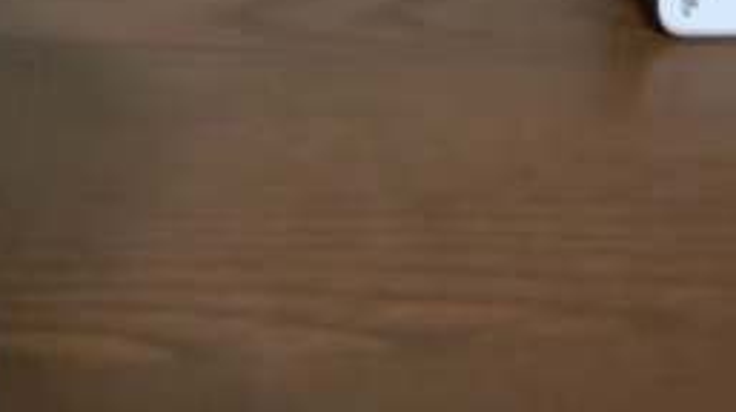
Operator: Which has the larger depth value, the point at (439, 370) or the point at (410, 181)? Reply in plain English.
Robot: The point at (410, 181), by depth.
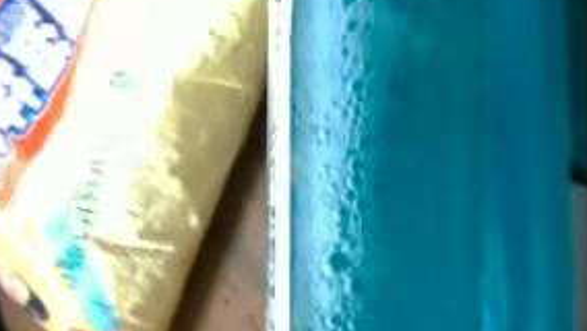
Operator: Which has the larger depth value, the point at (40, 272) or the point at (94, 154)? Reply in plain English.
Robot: The point at (40, 272), by depth.
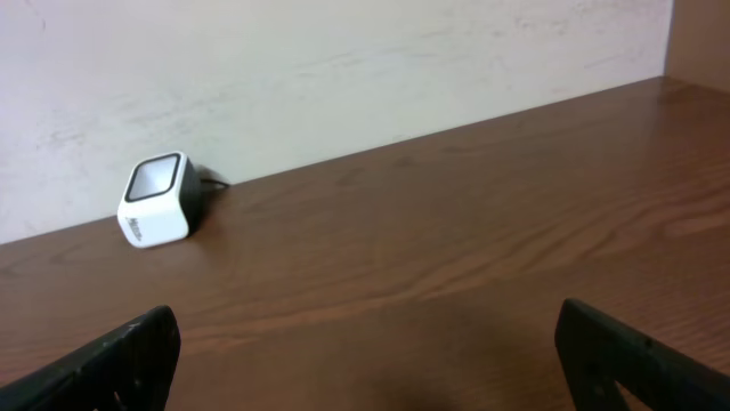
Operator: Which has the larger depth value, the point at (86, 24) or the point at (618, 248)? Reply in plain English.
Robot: The point at (86, 24), by depth.
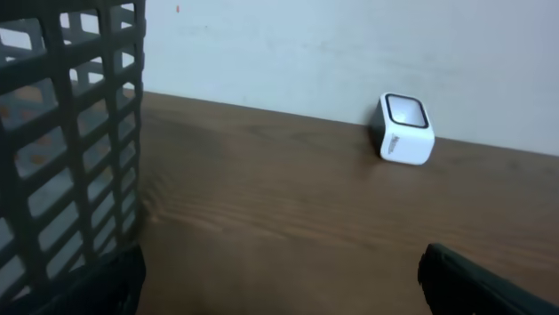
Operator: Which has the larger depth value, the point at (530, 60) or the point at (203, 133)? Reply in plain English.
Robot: The point at (530, 60), by depth.
